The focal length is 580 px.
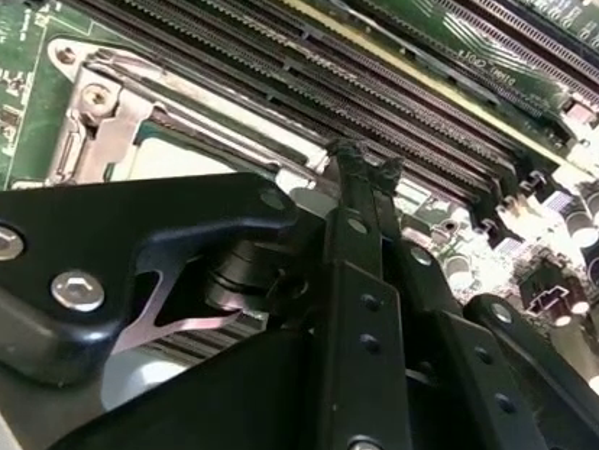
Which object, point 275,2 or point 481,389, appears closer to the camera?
point 481,389

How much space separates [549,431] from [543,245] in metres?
0.10

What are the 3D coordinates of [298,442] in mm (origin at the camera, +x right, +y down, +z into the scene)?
(0, 26, 68)

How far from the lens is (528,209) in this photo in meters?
0.16

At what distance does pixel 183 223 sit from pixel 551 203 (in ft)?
0.35

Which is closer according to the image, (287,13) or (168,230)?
(168,230)

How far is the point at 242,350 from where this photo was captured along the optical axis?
0.261 feet

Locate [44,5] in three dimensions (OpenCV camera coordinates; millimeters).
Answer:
(-61, -52, 137)

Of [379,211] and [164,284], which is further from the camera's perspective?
[379,211]

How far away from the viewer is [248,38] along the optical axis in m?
0.15

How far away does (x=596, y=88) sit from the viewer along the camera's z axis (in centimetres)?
14.2

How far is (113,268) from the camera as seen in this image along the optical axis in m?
0.08

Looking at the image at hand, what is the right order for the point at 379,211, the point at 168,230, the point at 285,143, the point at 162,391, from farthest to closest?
the point at 285,143 → the point at 379,211 → the point at 168,230 → the point at 162,391

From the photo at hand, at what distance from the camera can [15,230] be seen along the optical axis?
76 mm

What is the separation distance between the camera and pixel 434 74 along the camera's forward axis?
14.9cm

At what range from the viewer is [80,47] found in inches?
6.03

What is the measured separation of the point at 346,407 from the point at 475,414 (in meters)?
0.02

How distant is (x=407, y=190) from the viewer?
0.18 m

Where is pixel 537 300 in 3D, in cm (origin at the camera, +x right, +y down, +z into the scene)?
(8.1, 2.5, 19.3)

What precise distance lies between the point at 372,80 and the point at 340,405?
10.3 centimetres

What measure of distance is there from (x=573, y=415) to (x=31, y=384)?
8.3 centimetres

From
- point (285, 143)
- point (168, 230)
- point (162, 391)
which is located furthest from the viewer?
point (285, 143)
